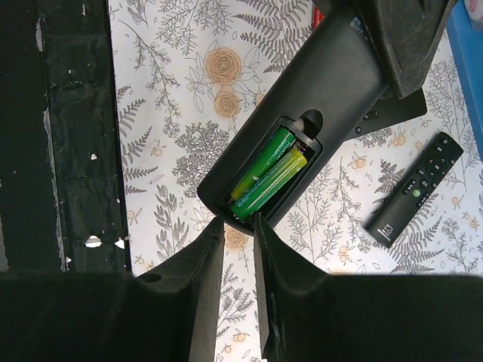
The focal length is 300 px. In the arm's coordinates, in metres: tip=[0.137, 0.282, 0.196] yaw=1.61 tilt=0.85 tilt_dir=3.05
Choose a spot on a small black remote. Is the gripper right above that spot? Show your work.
Small black remote: pixel (438, 157)
Going straight down, the gripper lands at: (239, 222)
Gap right in the picture ≈ 0.261 m
Gap up in the picture ≈ 0.044 m
Picture right, in the arm's axes = (cos(yaw), sin(yaw)) = (cos(1.61), sin(1.61)) = (-0.039, 0.999)
Picture up, in the arm's axes = (-sin(yaw), cos(yaw)) = (-0.999, -0.039)
Move = gap right · picture right + gap up · picture up = 0.261 · (-0.039, 0.999) + 0.044 · (-0.999, -0.039) = (-0.054, 0.259) m
New position = tip + move = (0.137, 0.282) + (-0.054, 0.259) = (0.083, 0.541) m
Length of the move = √((-0.054)² + 0.259²) = 0.265 m
Lined up (within 0.02 m)? 0.265 ≥ 0.02, so no
